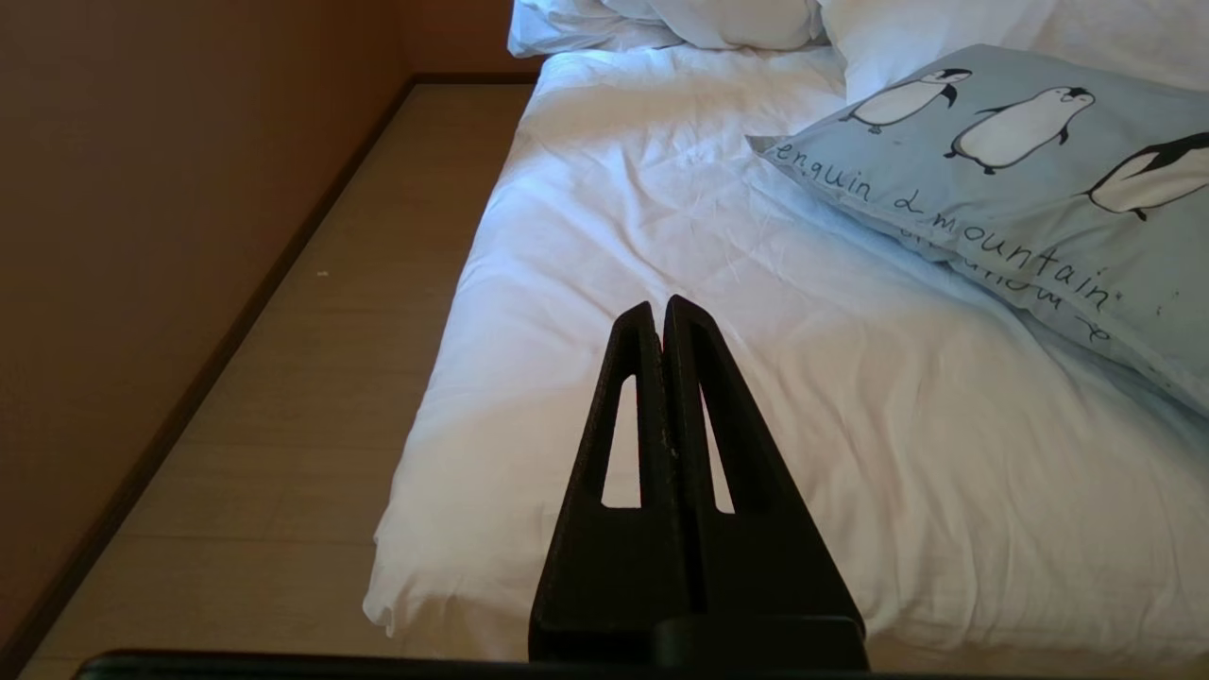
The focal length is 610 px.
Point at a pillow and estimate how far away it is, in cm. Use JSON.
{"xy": [1020, 178], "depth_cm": 52.0}
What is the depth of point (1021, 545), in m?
0.419
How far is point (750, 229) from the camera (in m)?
0.676
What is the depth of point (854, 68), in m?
0.862
